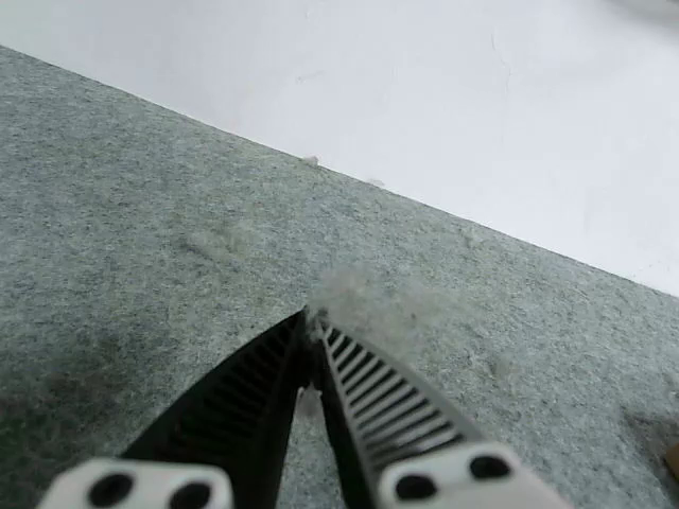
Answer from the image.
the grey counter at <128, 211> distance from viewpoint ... 12 inches.
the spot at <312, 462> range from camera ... 8 inches.
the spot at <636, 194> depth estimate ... 16 inches.
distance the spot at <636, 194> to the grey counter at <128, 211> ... 16 inches.
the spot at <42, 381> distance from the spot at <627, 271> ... 19 inches.
